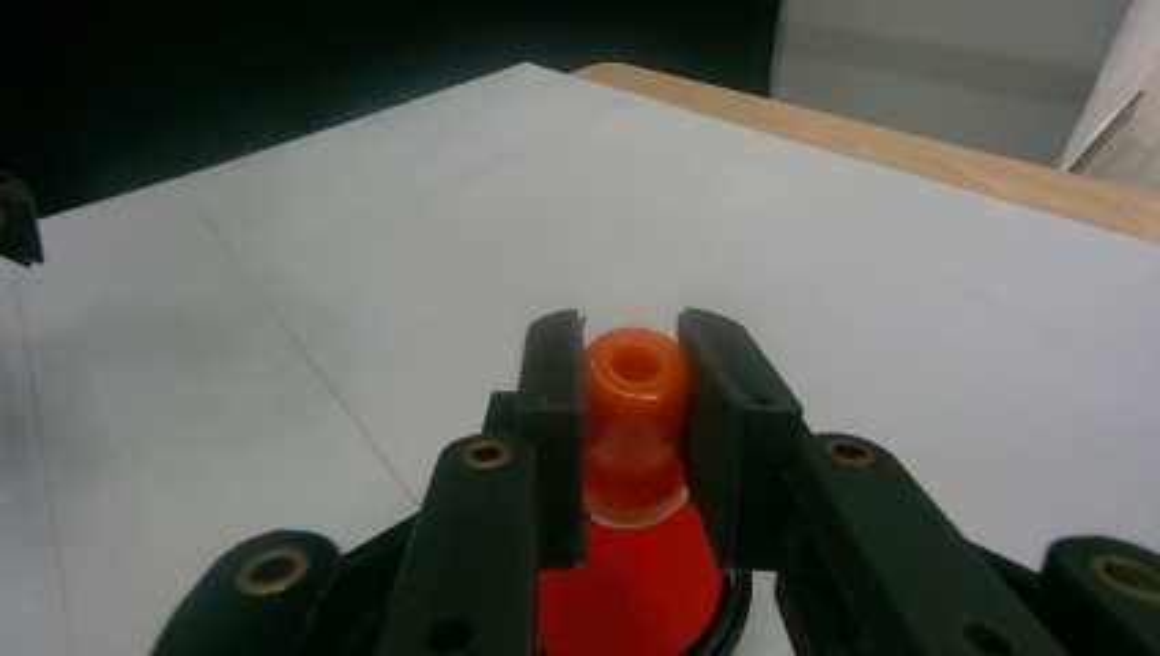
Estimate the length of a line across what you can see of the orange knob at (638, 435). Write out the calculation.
Physical span ≈ 3.2 cm
Edges: (638, 329), (638, 526)
Span in the image = 526 - 329 = 197 px
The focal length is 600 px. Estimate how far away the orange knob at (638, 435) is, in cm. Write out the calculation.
Distance from the camera = focal length * physical span / span in the image = 600 * 3.2 / 197 = 9.7 cm
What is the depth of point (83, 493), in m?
0.20
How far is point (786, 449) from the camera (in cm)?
7.3
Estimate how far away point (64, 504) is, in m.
0.20
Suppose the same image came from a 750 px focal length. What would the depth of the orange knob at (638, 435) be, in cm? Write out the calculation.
Distance from the camera = focal length * physical span / span in the image = 750 * 3.2 / 197 = 12.2 cm
